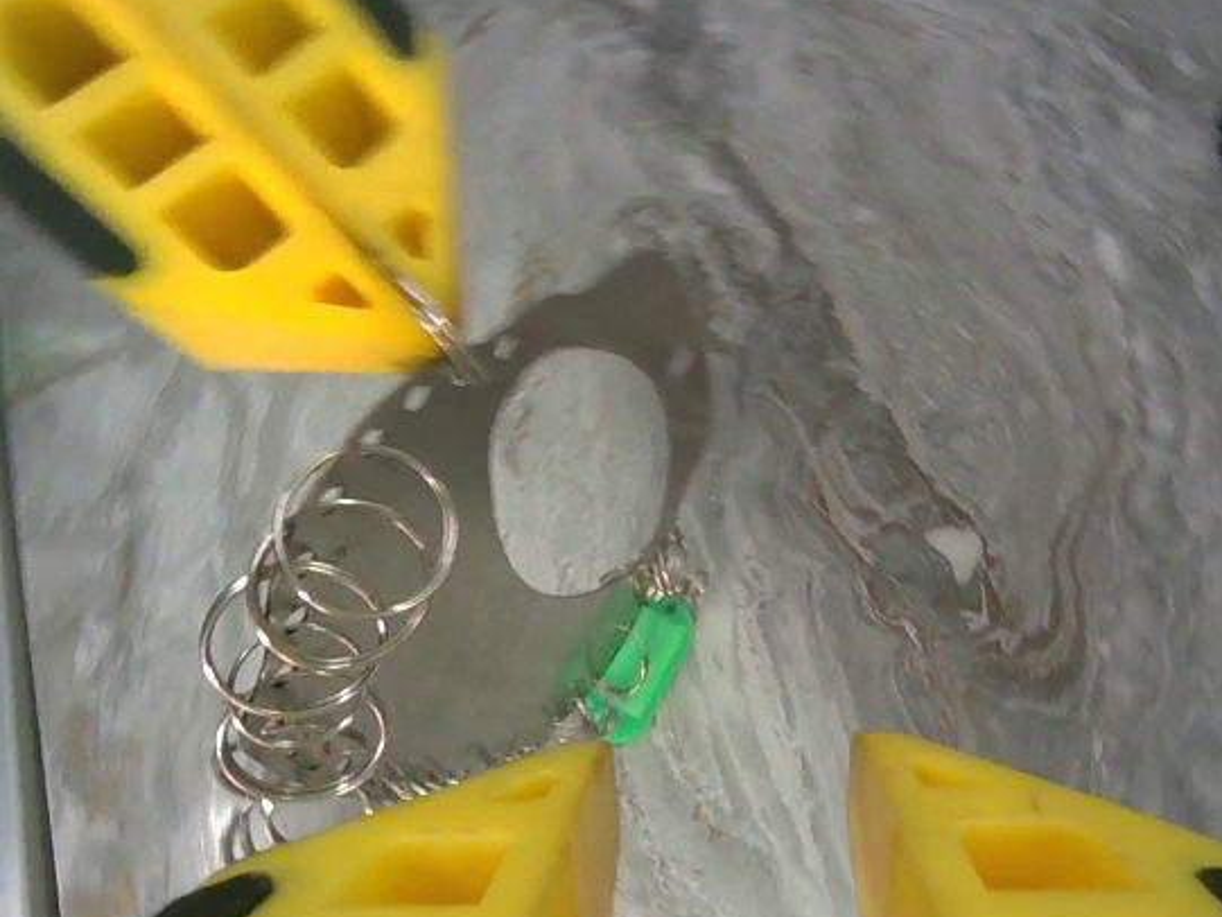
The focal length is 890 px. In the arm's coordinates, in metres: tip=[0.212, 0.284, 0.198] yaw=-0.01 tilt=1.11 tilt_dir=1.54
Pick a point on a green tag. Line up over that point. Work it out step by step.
Green tag: pixel (624, 699)
Where the gripper would land: below the picture
Offset right in the picture: about -0.029 m
Offset up in the picture: about 0.077 m
Picture right, in the arm's axes = (cos(yaw), sin(yaw)) = (cos(-0.01), sin(-0.01)) = (1.000, -0.010)
Picture up, in the arm's axes = (-sin(yaw), cos(yaw)) = (0.010, 1.000)
Move = offset right * picture right + offset up * picture up = -0.029 * (1.000, -0.010) + 0.077 * (0.010, 1.000) = (-0.028, 0.077) m
New position = tip + move = (0.212, 0.284) + (-0.028, 0.077) = (0.184, 0.361) m
Distance to move = sqrt((-0.028)^2 + 0.077^2) = 0.082 m
Already lined up (within 0.02 m)? 0.082 >= 0.02, so no
